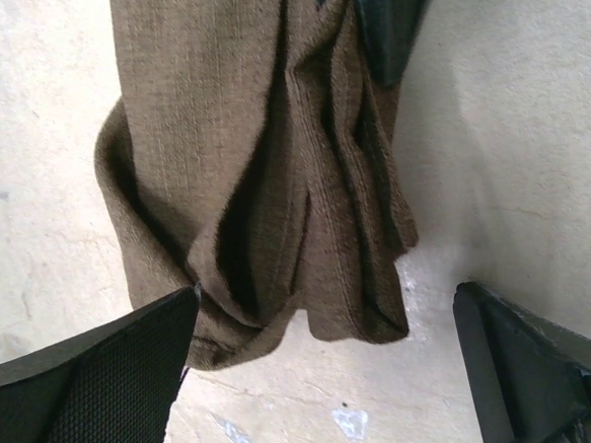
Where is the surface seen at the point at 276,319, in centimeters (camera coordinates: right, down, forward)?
(-0.7, 3.7, 16.6)

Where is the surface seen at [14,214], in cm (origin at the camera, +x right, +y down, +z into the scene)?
(-16.0, -0.4, 27.3)

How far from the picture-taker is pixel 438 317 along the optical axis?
153mm

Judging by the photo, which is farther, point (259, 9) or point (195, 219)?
point (195, 219)

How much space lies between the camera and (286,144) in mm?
155

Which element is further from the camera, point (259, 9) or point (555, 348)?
point (259, 9)

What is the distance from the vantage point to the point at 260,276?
0.167 metres

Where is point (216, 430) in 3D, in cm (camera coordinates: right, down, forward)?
(-4.0, 10.8, 23.1)

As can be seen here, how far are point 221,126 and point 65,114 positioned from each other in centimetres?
10.9

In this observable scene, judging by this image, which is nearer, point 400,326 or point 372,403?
point 400,326

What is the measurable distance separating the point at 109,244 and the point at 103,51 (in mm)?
93

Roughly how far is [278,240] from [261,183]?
0.022 metres

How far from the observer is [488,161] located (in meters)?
0.132

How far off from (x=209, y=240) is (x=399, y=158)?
0.238ft

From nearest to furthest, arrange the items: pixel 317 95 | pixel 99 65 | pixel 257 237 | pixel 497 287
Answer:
pixel 317 95, pixel 497 287, pixel 257 237, pixel 99 65

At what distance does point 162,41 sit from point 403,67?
88mm

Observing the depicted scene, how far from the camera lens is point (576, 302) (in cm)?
12.7

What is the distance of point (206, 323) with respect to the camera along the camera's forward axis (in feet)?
0.538

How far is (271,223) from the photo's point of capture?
16.3 cm

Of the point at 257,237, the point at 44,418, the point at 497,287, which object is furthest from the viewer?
the point at 257,237

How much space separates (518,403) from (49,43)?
0.804ft

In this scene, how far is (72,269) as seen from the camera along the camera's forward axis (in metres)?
0.258

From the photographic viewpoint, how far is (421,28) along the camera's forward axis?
132 mm
